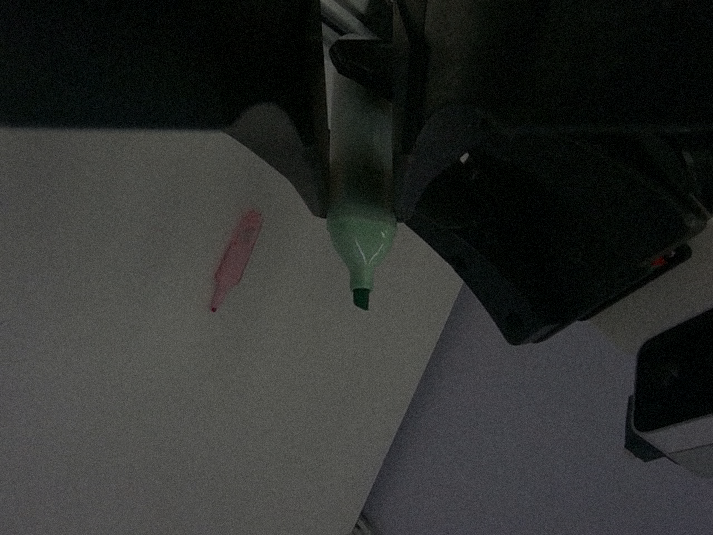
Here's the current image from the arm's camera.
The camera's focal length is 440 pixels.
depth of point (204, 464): 541 mm.
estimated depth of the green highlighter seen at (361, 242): 132 mm.
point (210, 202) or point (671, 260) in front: Point (671, 260).
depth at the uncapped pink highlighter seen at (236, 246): 458 mm.
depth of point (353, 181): 138 mm.
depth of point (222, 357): 504 mm.
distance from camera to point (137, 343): 437 mm.
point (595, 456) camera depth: 586 mm.
